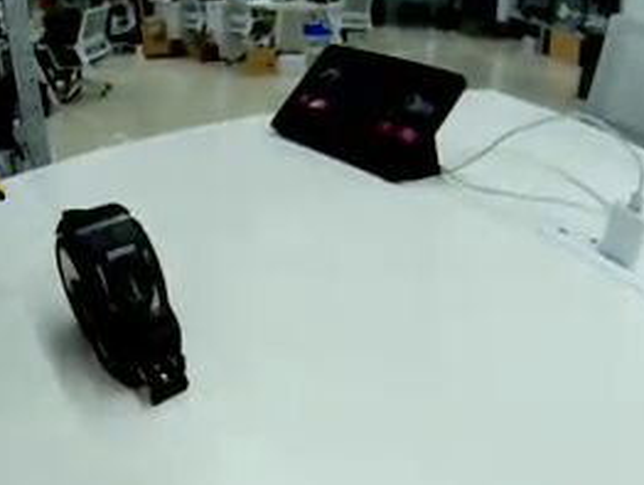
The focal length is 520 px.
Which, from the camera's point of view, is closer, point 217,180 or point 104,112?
point 217,180

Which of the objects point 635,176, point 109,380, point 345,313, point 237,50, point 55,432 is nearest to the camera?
point 55,432

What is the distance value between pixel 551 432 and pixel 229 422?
0.174m

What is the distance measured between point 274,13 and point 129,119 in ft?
6.026

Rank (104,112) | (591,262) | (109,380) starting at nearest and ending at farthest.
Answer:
(109,380) → (591,262) → (104,112)

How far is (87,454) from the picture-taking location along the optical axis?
0.713 ft

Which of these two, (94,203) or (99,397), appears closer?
(99,397)

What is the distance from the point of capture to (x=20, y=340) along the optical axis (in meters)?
0.290

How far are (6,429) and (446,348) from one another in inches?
10.05

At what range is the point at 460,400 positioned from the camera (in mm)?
269

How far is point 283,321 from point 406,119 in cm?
33.1

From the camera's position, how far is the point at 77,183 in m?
0.541

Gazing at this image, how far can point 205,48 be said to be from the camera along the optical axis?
4.544 meters

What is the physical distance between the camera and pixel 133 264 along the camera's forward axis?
26.1cm

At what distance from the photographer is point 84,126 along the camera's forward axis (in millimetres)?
2954

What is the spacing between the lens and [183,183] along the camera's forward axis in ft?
1.687

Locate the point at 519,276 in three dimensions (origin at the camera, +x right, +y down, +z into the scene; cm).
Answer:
(15.2, 2.2, 37.8)

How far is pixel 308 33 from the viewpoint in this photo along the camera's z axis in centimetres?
422.1

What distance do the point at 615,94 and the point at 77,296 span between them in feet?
3.637

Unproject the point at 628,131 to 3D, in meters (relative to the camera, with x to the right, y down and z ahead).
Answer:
(0.656, -0.253, 0.958)

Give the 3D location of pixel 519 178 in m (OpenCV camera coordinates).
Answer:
(0.221, -0.075, 0.550)

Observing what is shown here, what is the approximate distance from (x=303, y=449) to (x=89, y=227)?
16.6cm
